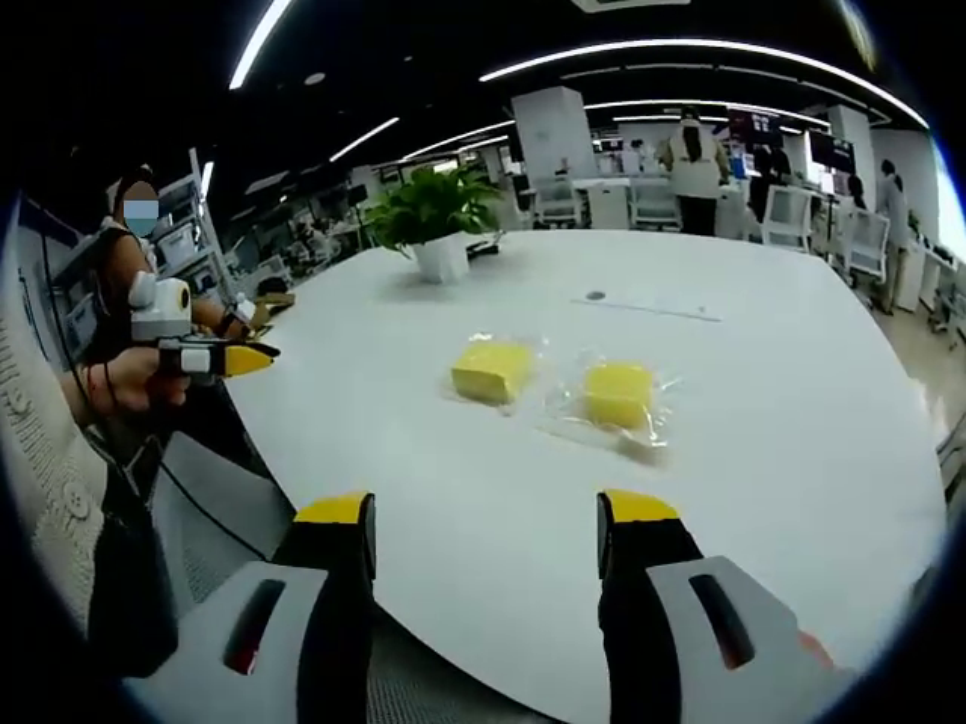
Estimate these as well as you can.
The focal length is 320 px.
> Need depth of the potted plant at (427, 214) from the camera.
73.3 centimeters.
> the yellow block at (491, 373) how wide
10.2 centimeters.
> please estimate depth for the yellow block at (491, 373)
39.6 centimeters.
